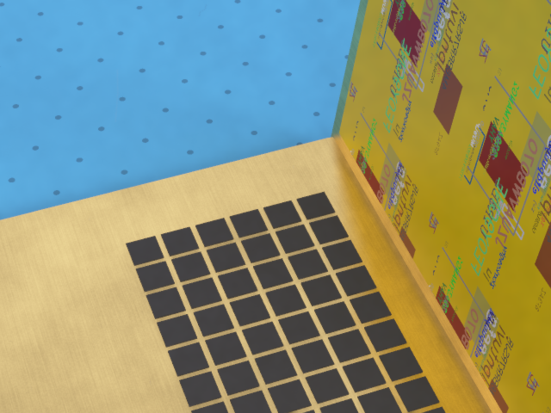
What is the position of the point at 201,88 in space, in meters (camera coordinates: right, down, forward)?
(-0.044, -0.071, 0.829)

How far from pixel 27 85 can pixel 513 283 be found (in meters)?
0.353

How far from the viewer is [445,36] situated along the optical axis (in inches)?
25.12

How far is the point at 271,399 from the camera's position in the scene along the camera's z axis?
653 millimetres

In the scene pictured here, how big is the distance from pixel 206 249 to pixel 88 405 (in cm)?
11.2

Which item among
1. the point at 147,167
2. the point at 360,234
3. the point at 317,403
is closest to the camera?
the point at 317,403

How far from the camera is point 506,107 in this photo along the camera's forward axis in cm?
59.5

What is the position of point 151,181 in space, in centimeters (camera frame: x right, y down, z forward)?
(-6.9, -1.4, 77.3)

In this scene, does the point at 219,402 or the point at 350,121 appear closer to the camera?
the point at 219,402

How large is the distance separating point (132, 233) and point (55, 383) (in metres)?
0.102

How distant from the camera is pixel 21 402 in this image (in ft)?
2.141

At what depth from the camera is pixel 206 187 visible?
753 mm

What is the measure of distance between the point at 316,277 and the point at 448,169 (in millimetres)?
96

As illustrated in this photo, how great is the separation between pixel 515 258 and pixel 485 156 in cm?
4.8

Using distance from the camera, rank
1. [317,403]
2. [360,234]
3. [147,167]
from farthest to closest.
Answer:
[147,167] > [360,234] > [317,403]

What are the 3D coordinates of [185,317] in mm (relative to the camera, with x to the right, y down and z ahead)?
(-45, 55, 687)

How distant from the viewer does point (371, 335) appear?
26.69 inches

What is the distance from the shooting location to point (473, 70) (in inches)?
24.34

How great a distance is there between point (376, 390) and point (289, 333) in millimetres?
53

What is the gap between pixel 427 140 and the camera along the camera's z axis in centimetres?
67.0

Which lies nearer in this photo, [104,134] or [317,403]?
[317,403]

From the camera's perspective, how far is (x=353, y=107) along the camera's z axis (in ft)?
2.451

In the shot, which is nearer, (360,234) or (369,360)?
(369,360)
